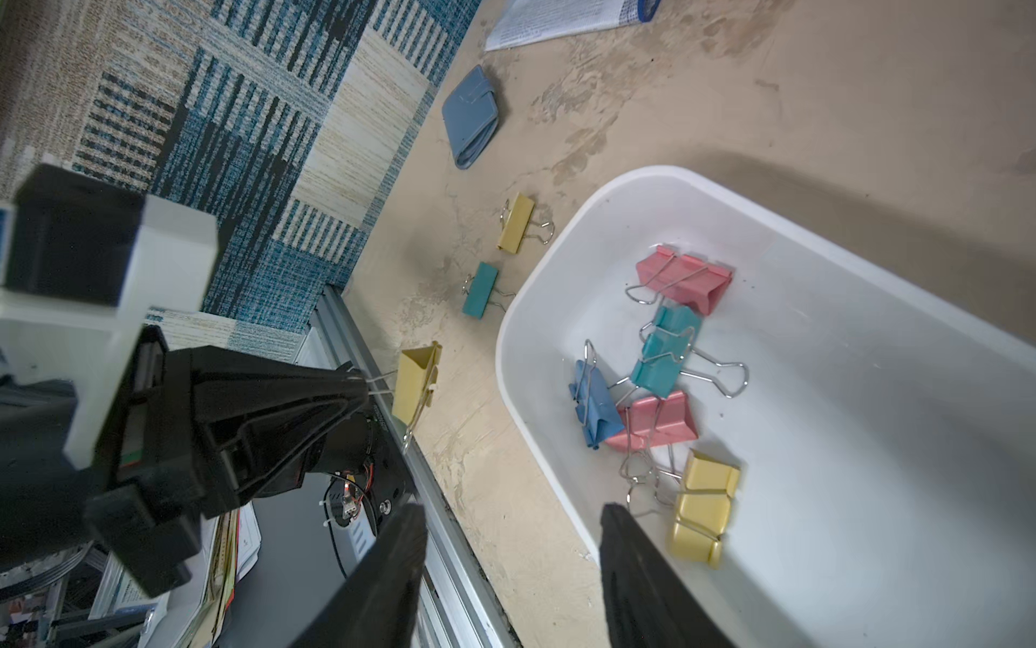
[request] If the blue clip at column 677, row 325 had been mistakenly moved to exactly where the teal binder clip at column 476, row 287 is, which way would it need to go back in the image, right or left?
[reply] Right
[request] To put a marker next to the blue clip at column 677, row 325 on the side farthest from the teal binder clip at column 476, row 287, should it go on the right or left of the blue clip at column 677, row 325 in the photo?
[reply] Right
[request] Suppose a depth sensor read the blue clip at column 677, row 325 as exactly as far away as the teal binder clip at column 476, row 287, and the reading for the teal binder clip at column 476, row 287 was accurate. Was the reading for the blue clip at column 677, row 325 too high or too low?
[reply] Too high
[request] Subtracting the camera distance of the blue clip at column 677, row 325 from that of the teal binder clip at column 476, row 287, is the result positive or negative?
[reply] Positive
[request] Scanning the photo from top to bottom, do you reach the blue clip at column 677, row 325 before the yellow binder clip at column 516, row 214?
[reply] No
